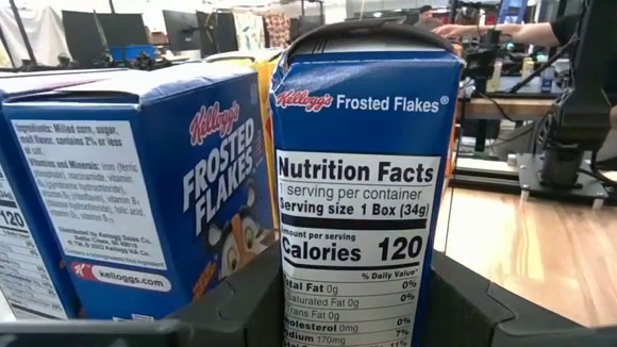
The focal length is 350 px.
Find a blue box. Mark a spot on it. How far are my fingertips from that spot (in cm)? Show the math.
Where the fingertips would meet: pixel (351, 254), depth ≈ 11.0 cm
Blue box: pixel (360, 213), depth ≈ 7.4 cm
Forward = object depth - fingertip depth = 7.4 - 11.0 = -3.6 cm
Right of the fingertips ≈ -0.1 cm
Down from the fingertips ≈ -1.5 cm
Total distance = sqrt(forward^2 + right^2 + down^2) = sqrt((-3.6)^2 + (-0.1)^2 + (-1.5)^2) = 3.9 cm
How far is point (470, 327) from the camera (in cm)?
6.4
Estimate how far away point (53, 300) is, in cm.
12.5
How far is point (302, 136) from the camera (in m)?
0.070
